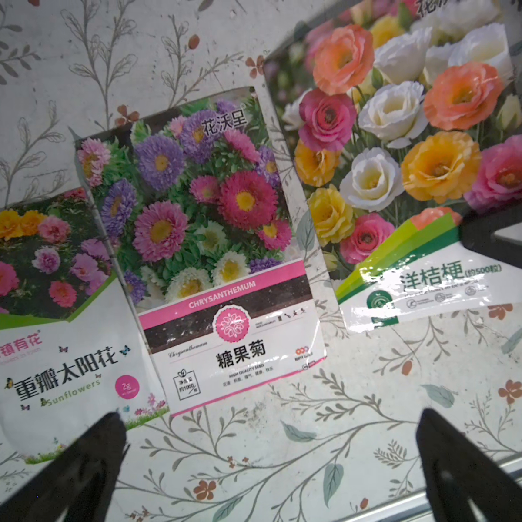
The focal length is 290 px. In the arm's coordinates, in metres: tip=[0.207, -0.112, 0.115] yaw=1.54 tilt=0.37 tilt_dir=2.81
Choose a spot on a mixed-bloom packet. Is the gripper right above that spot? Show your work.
Mixed-bloom packet: at (20, 265)
Going straight down, the gripper lands at: (247, 323)
Gap right in the image ~ -0.137 m
Gap up in the image ~ 0.039 m
Image right, in the arm's axes = (cos(yaw), sin(yaw)) = (cos(1.54), sin(1.54)) = (0.031, 1.000)
Image up, in the arm's axes = (-sin(yaw), cos(yaw)) = (-1.000, 0.031)
Move = gap right * image right + gap up * image up = -0.137 * (0.031, 1.000) + 0.039 * (-1.000, 0.031) = (-0.043, -0.136) m
Goal = tip + move = (0.207, -0.112) + (-0.043, -0.136) = (0.164, -0.248) m
Length of the move = sqrt((-0.043)**2 + (-0.136)**2) = 0.143 m
Lined up (within 0.02 m)? 0.143 >= 0.02, so no
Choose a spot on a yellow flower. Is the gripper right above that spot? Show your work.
Yellow flower: at (440, 165)
Going straight down, the gripper lands at: (247, 323)
Gap right in the image ~ 0.102 m
Gap up in the image ~ 0.090 m
Image right, in the arm's axes = (cos(yaw), sin(yaw)) = (cos(1.54), sin(1.54)) = (0.031, 1.000)
Image up, in the arm's axes = (-sin(yaw), cos(yaw)) = (-1.000, 0.031)
Move = gap right * image right + gap up * image up = 0.102 * (0.031, 1.000) + 0.090 * (-1.000, 0.031) = (-0.087, 0.105) m
Goal = tip + move = (0.207, -0.112) + (-0.087, 0.105) = (0.120, -0.007) m
Length of the move = sqrt((-0.087)**2 + 0.105**2) = 0.136 m
Lined up (within 0.02 m)? 0.136 >= 0.02, so no
